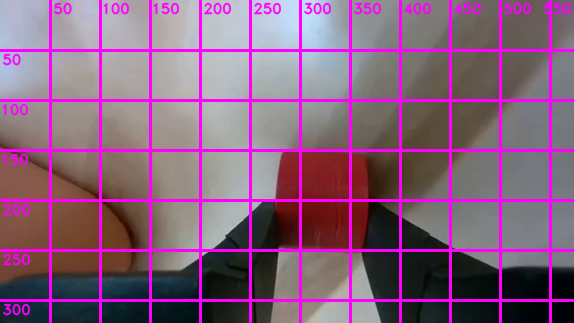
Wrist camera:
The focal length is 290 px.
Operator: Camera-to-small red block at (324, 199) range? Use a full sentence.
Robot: The small red block at (324, 199) has a depth from the camera of 3.4 in.
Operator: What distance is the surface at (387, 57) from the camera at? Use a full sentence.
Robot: The distance between the camera and the surface at (387, 57) comes out to 3.3 in.
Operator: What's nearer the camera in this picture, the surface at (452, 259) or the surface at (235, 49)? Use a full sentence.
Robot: Of the surface at (452, 259) and the surface at (235, 49), the lower depth value goes to the surface at (452, 259).
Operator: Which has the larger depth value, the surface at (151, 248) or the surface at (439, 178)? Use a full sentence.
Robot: Between the surface at (151, 248) and the surface at (439, 178), the one lying at greater depth is the surface at (151, 248).
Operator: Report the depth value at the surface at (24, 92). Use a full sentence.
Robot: The surface at (24, 92) sits 4.5 in from the camera.
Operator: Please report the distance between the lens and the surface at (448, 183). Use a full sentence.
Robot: The surface at (448, 183) lies at roughly 3.8 in from the camera.
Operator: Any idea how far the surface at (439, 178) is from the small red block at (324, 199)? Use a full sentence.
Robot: The Euclidean distance from the surface at (439, 178) to the small red block at (324, 199) measures 1.7 in.
